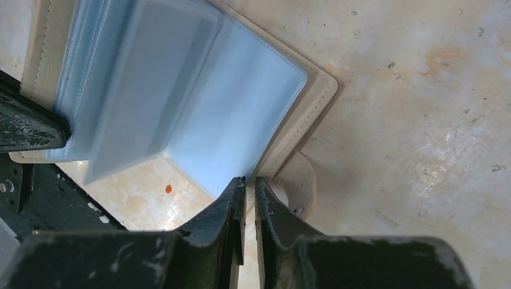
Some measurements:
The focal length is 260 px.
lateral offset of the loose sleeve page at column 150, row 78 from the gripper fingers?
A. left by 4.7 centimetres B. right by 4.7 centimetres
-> A
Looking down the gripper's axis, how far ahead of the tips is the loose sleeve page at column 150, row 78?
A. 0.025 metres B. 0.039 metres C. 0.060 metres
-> A
